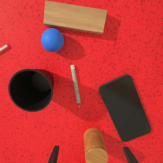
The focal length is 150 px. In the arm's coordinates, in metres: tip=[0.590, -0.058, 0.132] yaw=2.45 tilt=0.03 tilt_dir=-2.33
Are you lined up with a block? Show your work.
Block: pixel (74, 17)
Where the gripper would land: (83, 91)
Offset right in the picture ≈ -0.020 m
Offset up in the picture ≈ 0.146 m
Picture right, in the arm's axes = (cos(yaw), sin(yaw)) = (cos(2.45), sin(2.45)) = (-0.770, 0.638)
Picture up, in the arm's axes = (-sin(yaw), cos(yaw)) = (-0.638, -0.770)
Move = offset right × picture right + offset up × picture up = -0.020 × (-0.770, 0.638) + 0.146 × (-0.638, -0.770) = (-0.078, -0.125) m
New position = tip + move = (0.590, -0.058) + (-0.078, -0.125) = (0.512, -0.183) m
Length of the move = √((-0.078)² + (-0.125)²) = 0.147 m
Lined up (within 0.02 m)? 0.147 ≥ 0.02, so no
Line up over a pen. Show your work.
Pen: pixel (75, 84)
Where the gripper would land: (83, 91)
Offset right in the picture ≈ -0.017 m
Offset up in the picture ≈ 0.018 m
Picture right, in the arm's axes = (cos(yaw), sin(yaw)) = (cos(2.45), sin(2.45)) = (-0.770, 0.638)
Picture up, in the arm's axes = (-sin(yaw), cos(yaw)) = (-0.638, -0.770)
Move = offset right × picture right + offset up × picture up = -0.017 × (-0.770, 0.638) + 0.018 × (-0.638, -0.770) = (0.002, -0.025) m
New position = tip + move = (0.590, -0.058) + (0.002, -0.025) = (0.592, -0.083) m
Length of the move = √(0.002² + (-0.025)²) = 0.025 m
Lined up to begin with (within 0.02 m)? 0.025 ≥ 0.02, so no
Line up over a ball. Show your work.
Ball: pixel (52, 40)
Where the gripper would land: (83, 91)
Offset right in the picture ≈ -0.058 m
Offset up in the picture ≈ 0.106 m
Picture right, in the arm's axes = (cos(yaw), sin(yaw)) = (cos(2.45), sin(2.45)) = (-0.770, 0.638)
Picture up, in the arm's axes = (-sin(yaw), cos(yaw)) = (-0.638, -0.770)
Move = offset right × picture right + offset up × picture up = -0.058 × (-0.770, 0.638) + 0.106 × (-0.638, -0.770) = (-0.023, -0.119) m
New position = tip + move = (0.590, -0.058) + (-0.023, -0.119) = (0.567, -0.177) m
Length of the move = √((-0.023)² + (-0.119)²) = 0.121 m
Lined up to begin with (within 0.02 m)? 0.121 ≥ 0.02, so no
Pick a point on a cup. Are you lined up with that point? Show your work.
Cup: pixel (31, 89)
Where the gripper would land: (83, 91)
Offset right in the picture ≈ -0.111 m
Offset up in the picture ≈ 0.010 m
Picture right, in the arm's axes = (cos(yaw), sin(yaw)) = (cos(2.45), sin(2.45)) = (-0.770, 0.638)
Picture up, in the arm's axes = (-sin(yaw), cos(yaw)) = (-0.638, -0.770)
Move = offset right × picture right + offset up × picture up = -0.111 × (-0.770, 0.638) + 0.010 × (-0.638, -0.770) = (0.079, -0.079) m
New position = tip + move = (0.590, -0.058) + (0.079, -0.079) = (0.669, -0.137) m
Length of the move = √(0.079² + (-0.079)²) = 0.112 m
Lined up (within 0.02 m)? 0.112 ≥ 0.02, so no
